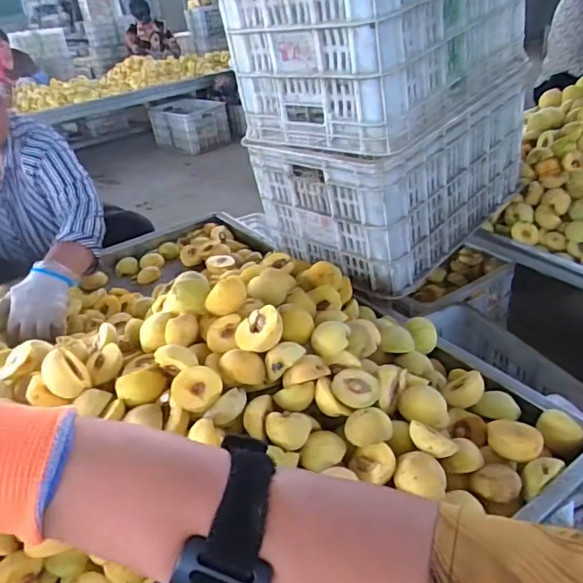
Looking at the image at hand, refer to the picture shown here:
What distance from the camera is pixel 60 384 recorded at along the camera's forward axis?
0.659 metres

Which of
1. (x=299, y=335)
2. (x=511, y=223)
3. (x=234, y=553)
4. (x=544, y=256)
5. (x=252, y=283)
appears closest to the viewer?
(x=234, y=553)

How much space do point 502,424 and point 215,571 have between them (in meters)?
0.560

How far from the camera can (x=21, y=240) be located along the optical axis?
1303 millimetres

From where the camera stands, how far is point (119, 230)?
5.079ft

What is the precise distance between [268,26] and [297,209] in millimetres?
333

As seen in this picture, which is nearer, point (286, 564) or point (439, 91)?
point (286, 564)

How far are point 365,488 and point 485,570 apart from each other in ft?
0.181

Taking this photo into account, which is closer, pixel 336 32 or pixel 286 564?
pixel 286 564

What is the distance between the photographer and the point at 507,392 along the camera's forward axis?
2.430ft

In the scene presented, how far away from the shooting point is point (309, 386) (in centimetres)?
68.1

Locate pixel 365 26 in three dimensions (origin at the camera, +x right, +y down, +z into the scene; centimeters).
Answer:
(10.8, -38.8, 75.9)

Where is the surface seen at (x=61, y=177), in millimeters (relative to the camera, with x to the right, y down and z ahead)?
(-523, -259, 1180)

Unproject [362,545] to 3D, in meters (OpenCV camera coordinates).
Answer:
(0.028, 0.101, 0.207)

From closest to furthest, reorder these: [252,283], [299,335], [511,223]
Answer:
[299,335] → [252,283] → [511,223]

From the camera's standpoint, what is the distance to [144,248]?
1404mm

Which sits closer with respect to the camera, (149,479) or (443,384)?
(149,479)

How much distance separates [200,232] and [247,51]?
0.601 metres

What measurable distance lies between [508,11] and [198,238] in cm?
89.0

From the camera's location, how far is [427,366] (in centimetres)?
76.4

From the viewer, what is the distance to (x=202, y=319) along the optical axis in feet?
2.545

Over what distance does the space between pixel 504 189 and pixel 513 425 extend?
28.53 inches

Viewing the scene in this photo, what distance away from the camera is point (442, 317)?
1.326 metres
